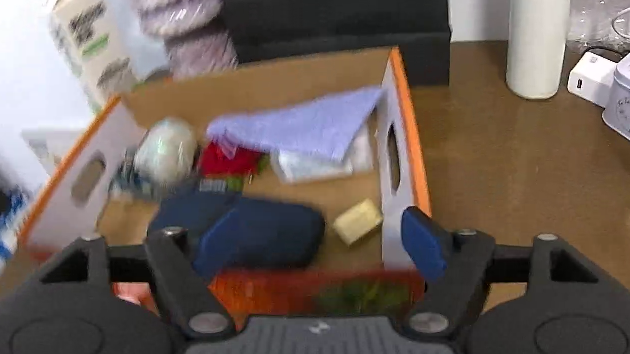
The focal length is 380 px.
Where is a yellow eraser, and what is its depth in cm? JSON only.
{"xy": [359, 219], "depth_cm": 26.4}
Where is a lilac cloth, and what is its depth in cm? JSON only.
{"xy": [323, 126], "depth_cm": 30.3}
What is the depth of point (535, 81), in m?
0.337
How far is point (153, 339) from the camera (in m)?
0.048
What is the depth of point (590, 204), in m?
0.239
